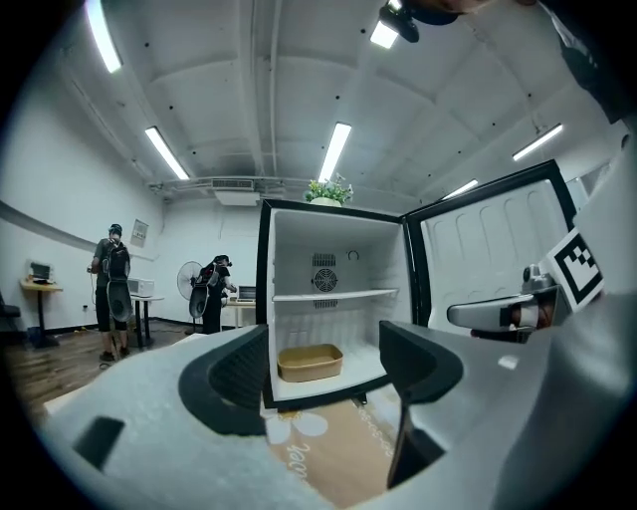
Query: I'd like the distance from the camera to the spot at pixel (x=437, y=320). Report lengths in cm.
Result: Approximately 28.4 centimetres.
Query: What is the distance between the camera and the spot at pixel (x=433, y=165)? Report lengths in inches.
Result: About 112.2 inches from the camera.
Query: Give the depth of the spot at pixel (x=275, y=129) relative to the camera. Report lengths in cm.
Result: I'd say 209.8 centimetres.
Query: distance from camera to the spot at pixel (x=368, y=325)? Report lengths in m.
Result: 0.530 metres or so.
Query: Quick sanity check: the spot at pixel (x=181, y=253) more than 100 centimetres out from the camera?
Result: yep
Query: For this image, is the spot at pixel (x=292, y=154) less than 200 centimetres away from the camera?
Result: nope
